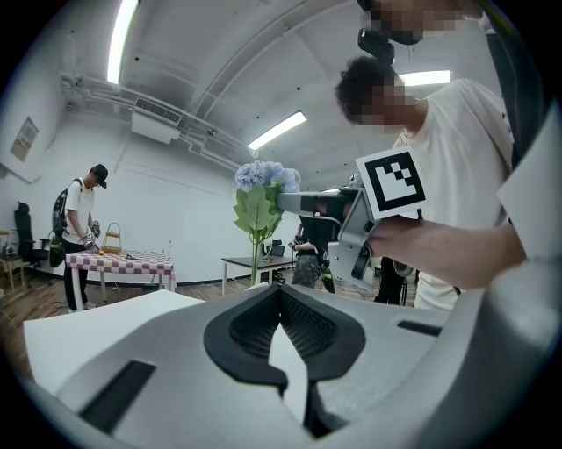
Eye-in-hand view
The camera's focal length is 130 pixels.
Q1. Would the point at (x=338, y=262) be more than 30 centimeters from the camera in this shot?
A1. No.

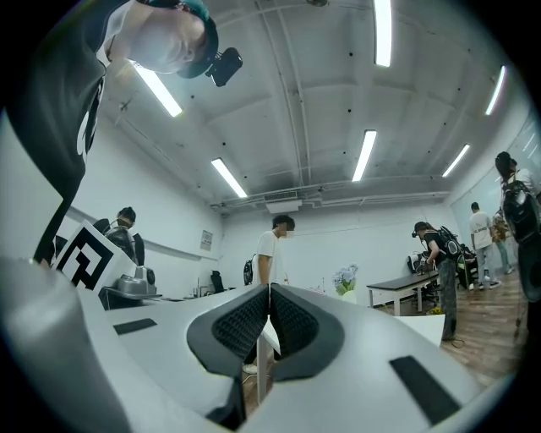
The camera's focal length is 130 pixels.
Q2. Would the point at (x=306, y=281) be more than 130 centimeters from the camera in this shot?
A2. Yes.

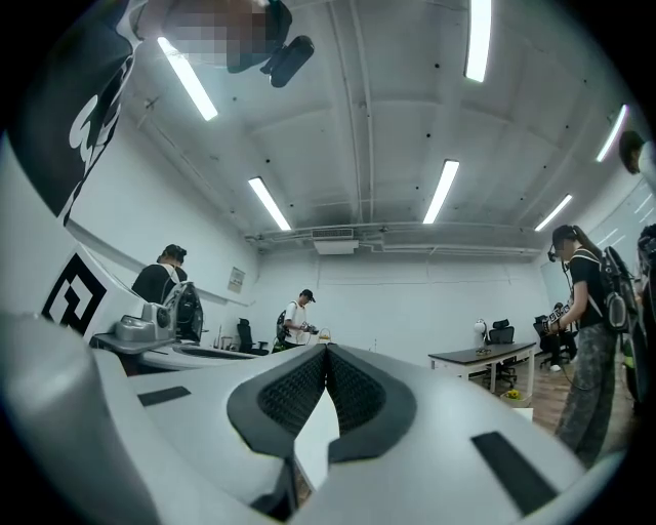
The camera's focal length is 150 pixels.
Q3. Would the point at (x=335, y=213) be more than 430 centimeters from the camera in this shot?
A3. No.

